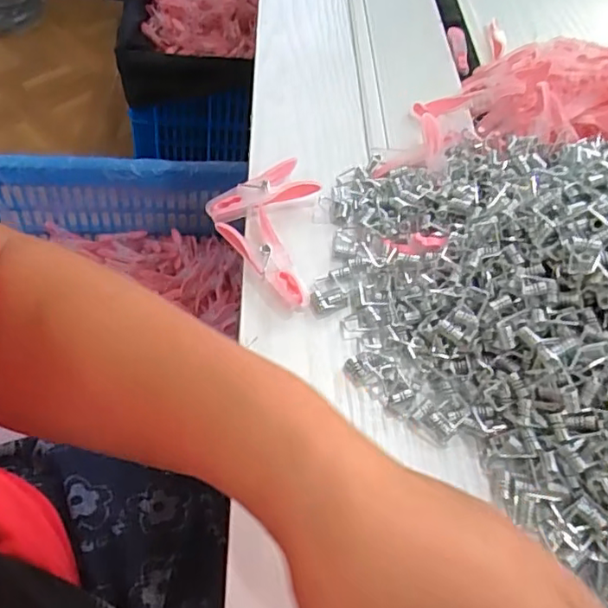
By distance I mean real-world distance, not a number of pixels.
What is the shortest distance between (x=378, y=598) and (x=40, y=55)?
1785 mm

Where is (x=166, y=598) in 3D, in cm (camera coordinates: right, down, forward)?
(-9.4, 19.7, 40.9)

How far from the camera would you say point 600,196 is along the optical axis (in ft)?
1.183

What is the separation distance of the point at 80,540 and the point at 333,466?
26.5 cm

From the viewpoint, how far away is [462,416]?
1.111 feet

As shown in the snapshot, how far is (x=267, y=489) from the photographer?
221 millimetres

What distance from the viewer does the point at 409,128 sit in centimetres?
47.3

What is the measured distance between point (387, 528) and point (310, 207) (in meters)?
0.258

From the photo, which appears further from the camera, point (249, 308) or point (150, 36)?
point (150, 36)

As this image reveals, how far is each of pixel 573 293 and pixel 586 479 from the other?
0.098 metres

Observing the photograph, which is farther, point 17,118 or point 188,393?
point 17,118

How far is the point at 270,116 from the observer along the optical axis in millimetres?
471

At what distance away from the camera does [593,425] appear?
32.2 centimetres

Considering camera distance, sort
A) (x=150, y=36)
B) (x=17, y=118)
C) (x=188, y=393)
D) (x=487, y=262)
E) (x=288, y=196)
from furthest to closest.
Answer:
1. (x=17, y=118)
2. (x=150, y=36)
3. (x=288, y=196)
4. (x=487, y=262)
5. (x=188, y=393)

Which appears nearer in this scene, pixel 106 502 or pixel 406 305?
pixel 406 305

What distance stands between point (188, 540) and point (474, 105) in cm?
40.3

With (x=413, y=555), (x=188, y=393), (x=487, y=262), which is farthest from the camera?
(x=487, y=262)

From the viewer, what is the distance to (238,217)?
40.4cm

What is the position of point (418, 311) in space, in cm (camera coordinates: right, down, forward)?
(6.8, 0.4, 36.4)

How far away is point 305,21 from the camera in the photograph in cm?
54.0

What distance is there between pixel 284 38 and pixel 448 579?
47.2cm

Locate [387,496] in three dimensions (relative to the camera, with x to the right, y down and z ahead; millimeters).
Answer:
(28, 65, 212)

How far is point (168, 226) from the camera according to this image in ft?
3.213
